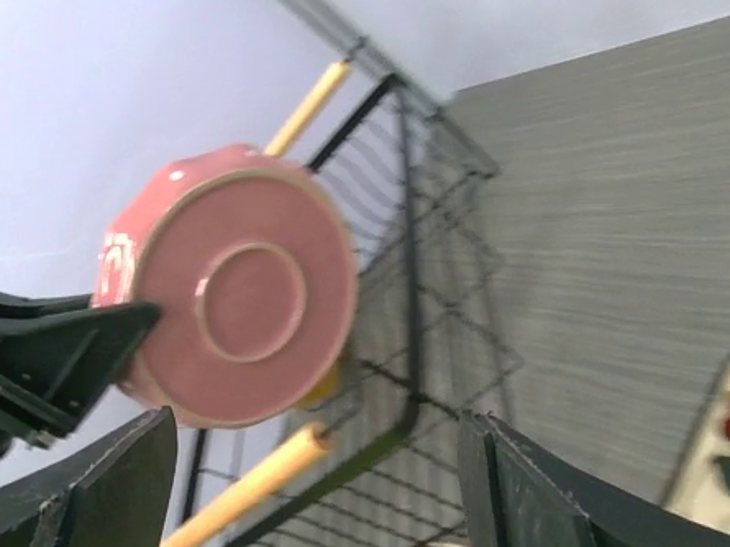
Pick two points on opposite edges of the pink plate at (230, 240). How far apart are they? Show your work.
Physical size ≈ 16.7 cm
Edge pixels: (186, 160), (268, 415)
Size in the image = √((268 - 186)² + (415 - 160)²) = 268 px
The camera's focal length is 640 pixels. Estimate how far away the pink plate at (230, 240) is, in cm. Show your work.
Distance = focal length × physical size / size in the image = 640 × 16.7 / 268 = 39.9 cm
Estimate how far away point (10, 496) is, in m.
0.092
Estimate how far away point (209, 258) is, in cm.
38.1
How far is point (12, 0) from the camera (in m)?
0.647
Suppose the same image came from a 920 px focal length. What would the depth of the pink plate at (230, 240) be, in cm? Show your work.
Distance = focal length × physical size / size in the image = 920 × 16.7 / 268 = 57.3 cm
